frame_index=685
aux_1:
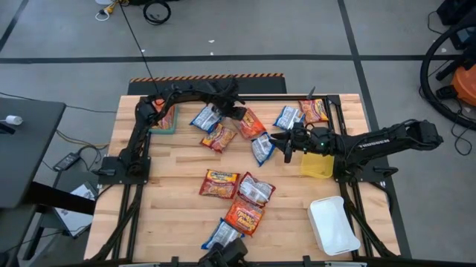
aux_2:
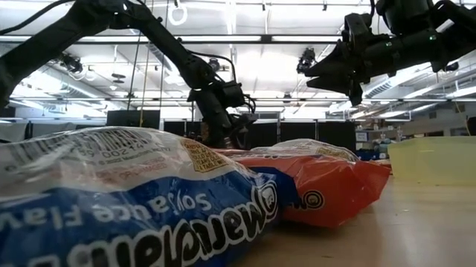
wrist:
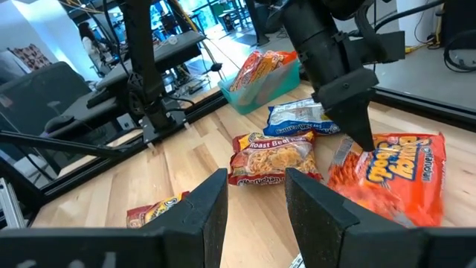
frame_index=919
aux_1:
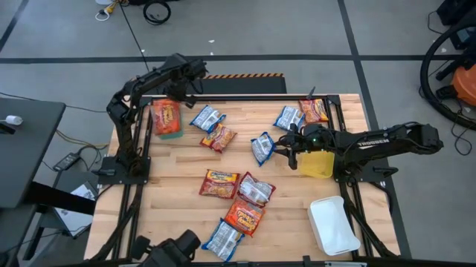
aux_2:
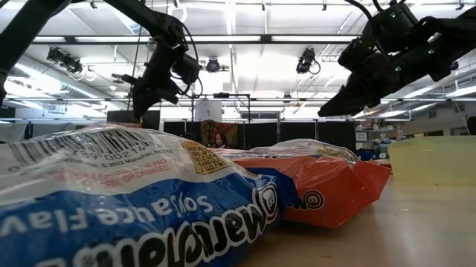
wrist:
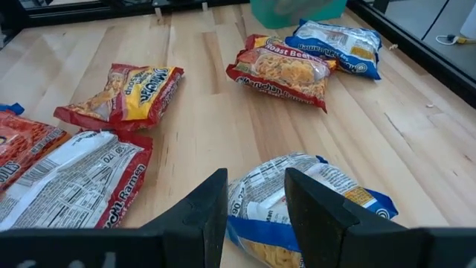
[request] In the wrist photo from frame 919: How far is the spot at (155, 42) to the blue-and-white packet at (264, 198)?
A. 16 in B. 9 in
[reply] A. 16 in
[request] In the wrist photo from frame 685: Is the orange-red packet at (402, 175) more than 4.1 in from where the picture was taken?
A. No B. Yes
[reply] B. Yes
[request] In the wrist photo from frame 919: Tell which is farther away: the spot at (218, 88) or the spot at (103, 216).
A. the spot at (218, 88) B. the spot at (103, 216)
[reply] A. the spot at (218, 88)
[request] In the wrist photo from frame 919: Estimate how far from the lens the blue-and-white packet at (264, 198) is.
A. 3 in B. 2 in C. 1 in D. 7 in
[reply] D. 7 in
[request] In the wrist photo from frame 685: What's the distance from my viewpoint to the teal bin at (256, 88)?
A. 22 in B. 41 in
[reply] A. 22 in
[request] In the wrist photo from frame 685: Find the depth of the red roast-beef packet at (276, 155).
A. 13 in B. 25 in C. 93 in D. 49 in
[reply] A. 13 in
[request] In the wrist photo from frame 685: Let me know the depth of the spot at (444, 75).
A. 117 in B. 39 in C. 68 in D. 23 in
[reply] C. 68 in
